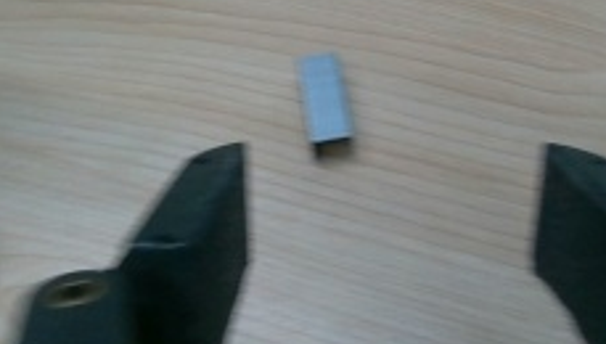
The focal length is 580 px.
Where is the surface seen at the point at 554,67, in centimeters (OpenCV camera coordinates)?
(8.3, -3.4, 18.3)

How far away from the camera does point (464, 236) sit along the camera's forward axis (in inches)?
6.10

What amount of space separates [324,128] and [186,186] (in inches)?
3.51

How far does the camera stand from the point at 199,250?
0.072m

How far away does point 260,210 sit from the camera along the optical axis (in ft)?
0.554

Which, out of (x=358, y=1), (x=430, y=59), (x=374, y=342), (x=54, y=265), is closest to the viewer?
(x=374, y=342)

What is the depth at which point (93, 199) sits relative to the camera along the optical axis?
0.180 metres

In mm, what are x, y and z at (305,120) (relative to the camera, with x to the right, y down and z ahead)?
(1, -17, 185)

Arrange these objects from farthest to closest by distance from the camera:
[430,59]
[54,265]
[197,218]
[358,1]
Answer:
[358,1]
[430,59]
[54,265]
[197,218]

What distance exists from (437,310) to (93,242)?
0.099 m

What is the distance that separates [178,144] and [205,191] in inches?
4.25

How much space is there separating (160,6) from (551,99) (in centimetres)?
15.0

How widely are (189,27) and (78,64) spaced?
42 mm

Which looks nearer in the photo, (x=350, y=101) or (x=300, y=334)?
(x=300, y=334)

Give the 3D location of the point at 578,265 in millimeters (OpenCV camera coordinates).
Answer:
(41, 14, 83)

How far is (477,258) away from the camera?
0.496 feet

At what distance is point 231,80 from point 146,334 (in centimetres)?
13.7

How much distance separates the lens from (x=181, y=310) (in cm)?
7.2

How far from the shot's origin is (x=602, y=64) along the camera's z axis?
181mm

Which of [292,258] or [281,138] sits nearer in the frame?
[292,258]

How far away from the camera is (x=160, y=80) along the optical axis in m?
0.205

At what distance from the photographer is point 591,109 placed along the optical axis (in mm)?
172

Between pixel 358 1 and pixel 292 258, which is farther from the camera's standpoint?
pixel 358 1
